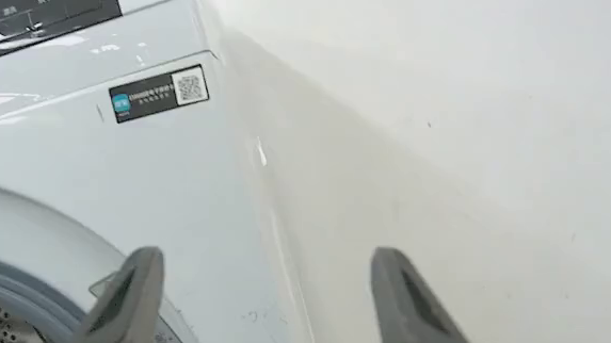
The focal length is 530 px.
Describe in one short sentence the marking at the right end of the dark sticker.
It is a square black-and-white QR code.
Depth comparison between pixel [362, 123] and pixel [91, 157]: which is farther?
Looks like pixel [362, 123].
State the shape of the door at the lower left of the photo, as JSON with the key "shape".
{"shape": "round"}
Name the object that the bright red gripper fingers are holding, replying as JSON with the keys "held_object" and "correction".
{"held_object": null, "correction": "The gripper fingers are grey, not bright red, and nothing is held between them."}
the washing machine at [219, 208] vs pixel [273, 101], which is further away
Probably pixel [273, 101].
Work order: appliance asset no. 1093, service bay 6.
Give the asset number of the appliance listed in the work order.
Asset no. 1093
